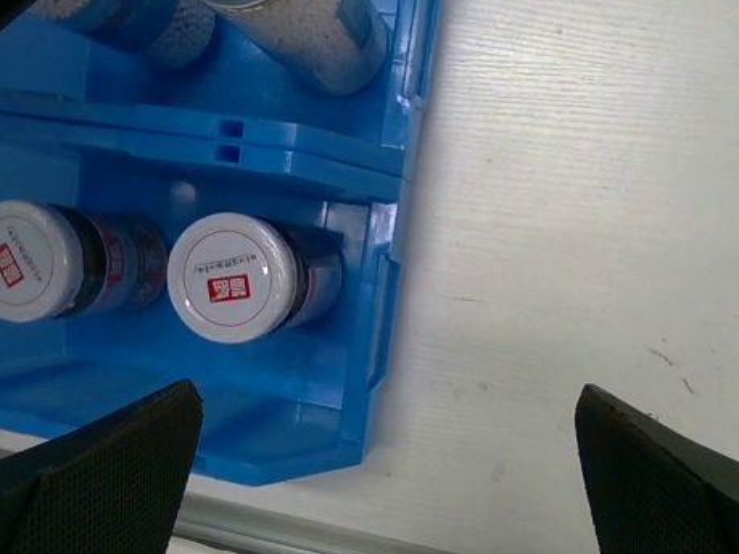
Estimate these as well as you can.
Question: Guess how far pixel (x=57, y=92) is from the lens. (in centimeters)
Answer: 39.7 cm

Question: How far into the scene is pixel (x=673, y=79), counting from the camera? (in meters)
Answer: 0.337 m

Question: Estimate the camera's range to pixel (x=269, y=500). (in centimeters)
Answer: 40.2 cm

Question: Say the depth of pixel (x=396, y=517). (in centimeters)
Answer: 38.1 cm

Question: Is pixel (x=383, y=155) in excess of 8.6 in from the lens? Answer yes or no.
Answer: yes

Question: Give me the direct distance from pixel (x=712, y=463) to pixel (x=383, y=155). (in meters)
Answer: 0.239 m

